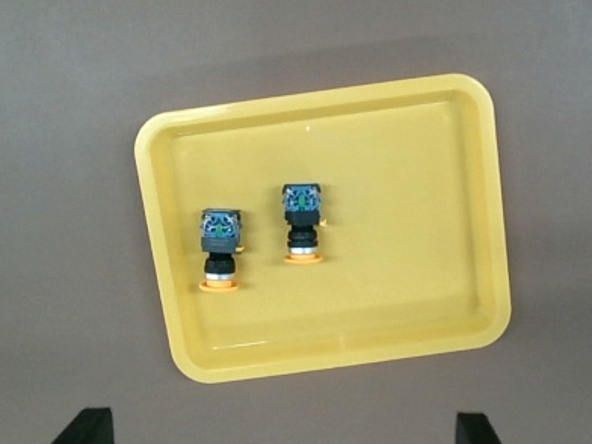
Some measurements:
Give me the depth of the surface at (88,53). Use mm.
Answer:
Roughly 562 millimetres
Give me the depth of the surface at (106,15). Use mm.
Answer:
Roughly 556 millimetres
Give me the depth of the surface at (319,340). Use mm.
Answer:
Roughly 596 millimetres
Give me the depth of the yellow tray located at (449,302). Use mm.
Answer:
Roughly 587 millimetres
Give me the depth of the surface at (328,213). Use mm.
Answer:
Roughly 577 millimetres
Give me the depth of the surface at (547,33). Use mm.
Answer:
Roughly 539 millimetres
